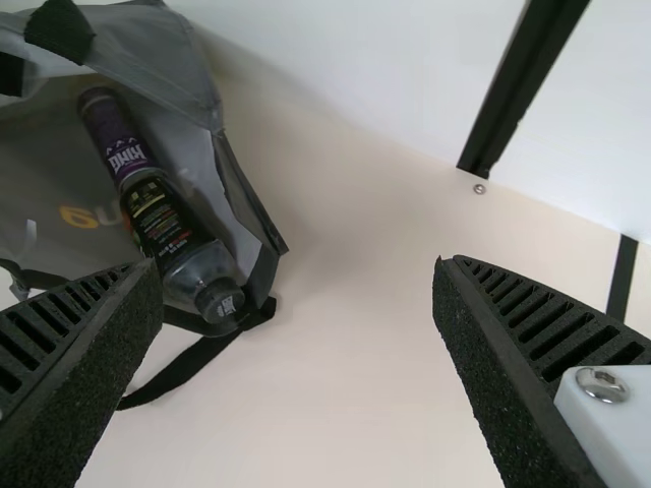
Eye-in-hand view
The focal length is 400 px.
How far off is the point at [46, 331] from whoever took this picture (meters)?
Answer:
The camera is 0.079 meters from the point at [46, 331].
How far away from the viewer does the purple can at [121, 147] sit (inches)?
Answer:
16.9 inches.
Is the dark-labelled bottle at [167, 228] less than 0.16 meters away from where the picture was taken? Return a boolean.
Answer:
false
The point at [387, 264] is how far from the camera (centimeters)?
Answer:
Approximately 42.2 centimeters.
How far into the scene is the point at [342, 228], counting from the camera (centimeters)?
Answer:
Close to 44.4 centimeters.
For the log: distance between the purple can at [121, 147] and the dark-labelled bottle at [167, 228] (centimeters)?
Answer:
They're about 13.5 centimeters apart.
